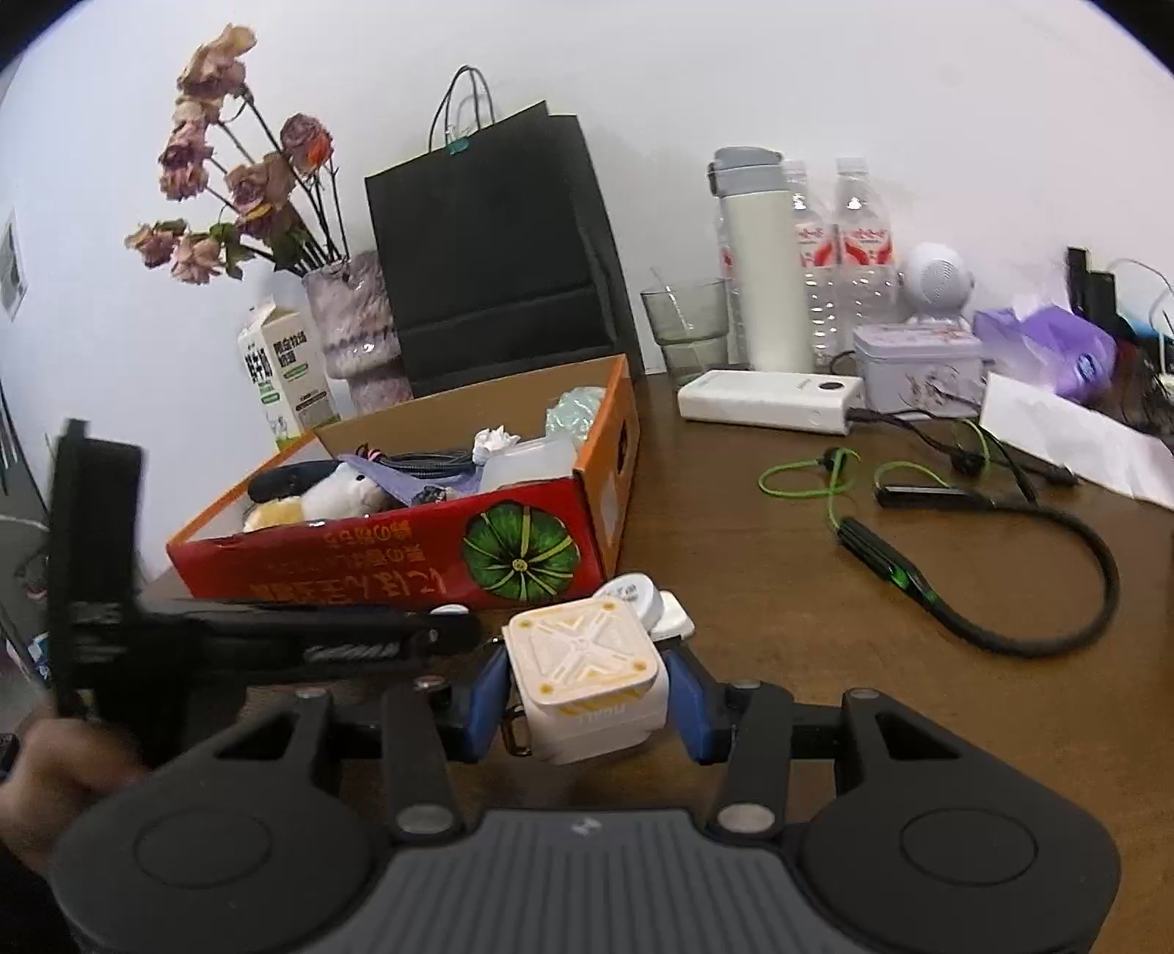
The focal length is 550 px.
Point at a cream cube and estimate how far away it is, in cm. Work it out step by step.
Location: (588, 683)
Opposite edges: (519, 695), (661, 659)
Span in the image = sqrt((661 - 519)**2 + (695 - 659)**2) = 146 px
Real span ~ 3.2 cm
Depth = focal length * real span / span in the image = 550 * 3.2 / 146 = 12.1 cm
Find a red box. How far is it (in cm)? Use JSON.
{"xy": [412, 558], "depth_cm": 27.3}
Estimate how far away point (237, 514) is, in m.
0.39
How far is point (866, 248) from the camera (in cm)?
44.6
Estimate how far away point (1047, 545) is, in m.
0.21
